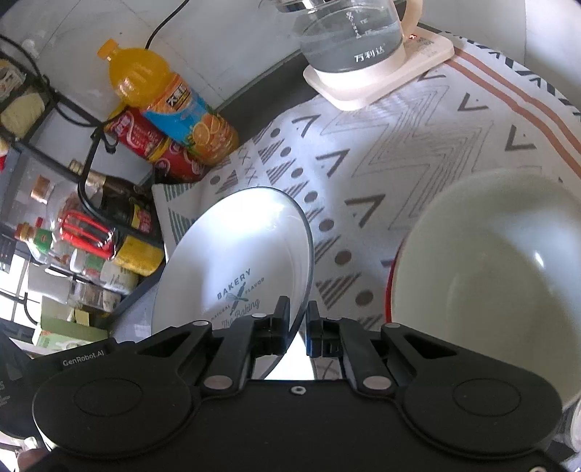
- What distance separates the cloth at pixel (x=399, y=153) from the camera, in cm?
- It's 28.6cm away.
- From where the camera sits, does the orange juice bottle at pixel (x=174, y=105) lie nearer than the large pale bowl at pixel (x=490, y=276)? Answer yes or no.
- No.
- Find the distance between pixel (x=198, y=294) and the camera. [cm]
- It's 20.9cm away.
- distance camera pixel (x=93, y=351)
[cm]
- It's about 12.8cm away.
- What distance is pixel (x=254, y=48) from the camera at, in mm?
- That's 376mm.
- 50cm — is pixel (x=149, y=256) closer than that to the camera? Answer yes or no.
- Yes.
